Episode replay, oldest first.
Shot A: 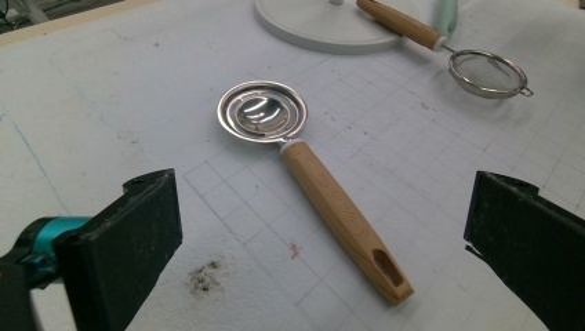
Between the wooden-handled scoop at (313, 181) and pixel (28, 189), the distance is 19.5 centimeters.
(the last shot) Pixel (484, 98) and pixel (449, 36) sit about 10.2 centimeters from each other.
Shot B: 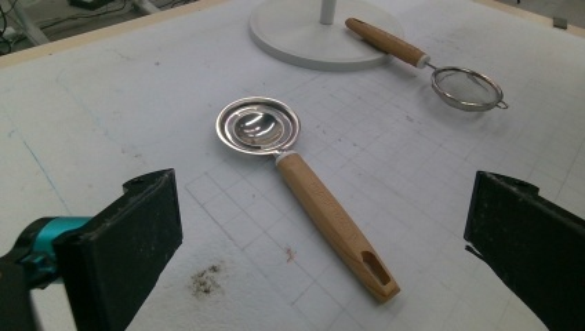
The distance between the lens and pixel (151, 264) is 7.8 centimeters.
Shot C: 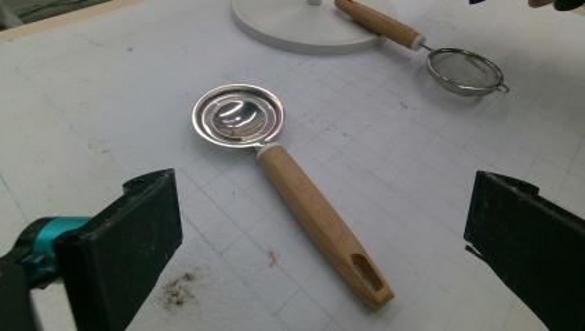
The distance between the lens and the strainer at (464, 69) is 32.2 centimeters.
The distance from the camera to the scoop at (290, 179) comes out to 19.5 centimeters.
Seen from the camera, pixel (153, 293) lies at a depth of 16.5 centimeters.
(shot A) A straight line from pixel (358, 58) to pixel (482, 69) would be 13.7 centimeters long.
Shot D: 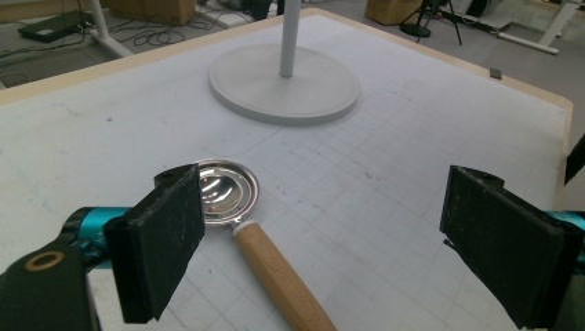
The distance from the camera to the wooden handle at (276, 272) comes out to 20.0 centimeters.
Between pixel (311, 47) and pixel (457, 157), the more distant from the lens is pixel (311, 47).
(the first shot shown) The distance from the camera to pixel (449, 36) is 34.9 centimeters.
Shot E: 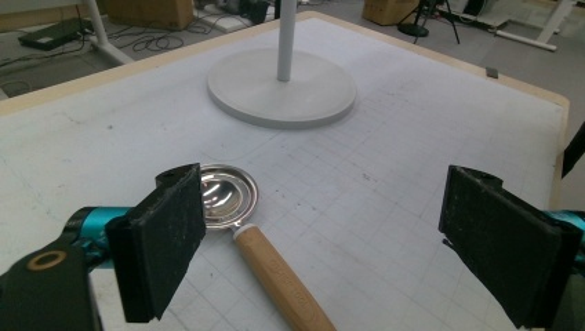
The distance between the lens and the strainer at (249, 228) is 22.9 centimeters.
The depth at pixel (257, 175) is 29.7 centimeters.
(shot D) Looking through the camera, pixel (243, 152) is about 31.0 centimeters away.
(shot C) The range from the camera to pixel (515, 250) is 7.4 centimeters.
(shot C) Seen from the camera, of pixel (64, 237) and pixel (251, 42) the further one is pixel (251, 42).
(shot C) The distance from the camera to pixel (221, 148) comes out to 23.3 centimeters.
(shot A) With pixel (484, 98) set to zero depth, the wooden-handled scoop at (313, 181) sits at -9.6 centimeters.
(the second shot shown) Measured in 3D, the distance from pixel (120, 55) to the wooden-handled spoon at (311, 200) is 29.5 centimeters.
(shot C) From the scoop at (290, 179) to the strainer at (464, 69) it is 25.3 centimeters.
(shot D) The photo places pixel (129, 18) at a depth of 210.4 centimeters.
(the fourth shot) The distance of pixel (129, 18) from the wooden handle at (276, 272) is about 248.6 centimeters.
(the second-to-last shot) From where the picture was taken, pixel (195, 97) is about 37.2 centimeters away.
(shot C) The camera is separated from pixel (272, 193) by 21.0 centimeters.
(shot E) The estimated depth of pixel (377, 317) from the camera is 20.8 centimeters.
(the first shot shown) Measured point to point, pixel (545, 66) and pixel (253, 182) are 35.8 centimeters apart.
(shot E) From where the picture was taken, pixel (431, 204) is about 29.2 centimeters away.
